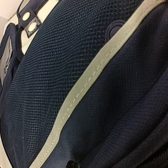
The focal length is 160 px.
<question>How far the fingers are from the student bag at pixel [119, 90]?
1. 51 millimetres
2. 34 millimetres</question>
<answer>1</answer>
